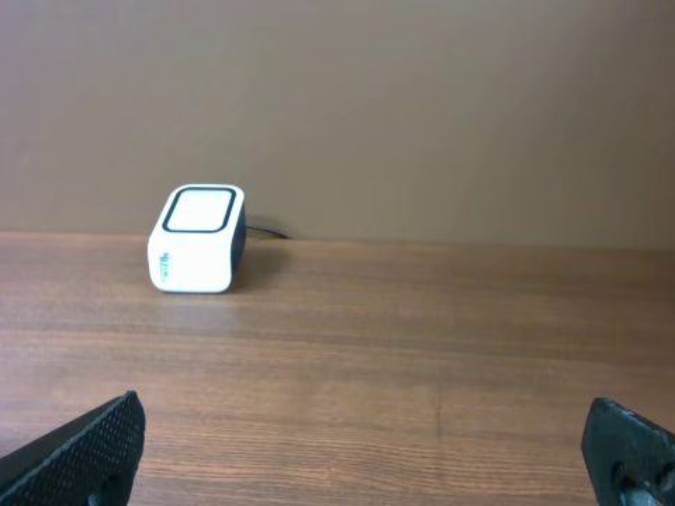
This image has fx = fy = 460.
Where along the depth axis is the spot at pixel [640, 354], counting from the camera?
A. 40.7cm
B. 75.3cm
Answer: A.
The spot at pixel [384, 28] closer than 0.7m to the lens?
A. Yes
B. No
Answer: A.
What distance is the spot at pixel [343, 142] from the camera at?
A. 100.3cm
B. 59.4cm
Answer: B.
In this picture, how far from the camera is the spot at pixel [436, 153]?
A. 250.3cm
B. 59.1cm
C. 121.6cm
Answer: B.
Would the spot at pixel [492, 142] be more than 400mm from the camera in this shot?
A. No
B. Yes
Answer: B.
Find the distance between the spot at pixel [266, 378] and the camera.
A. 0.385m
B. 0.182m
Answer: A.
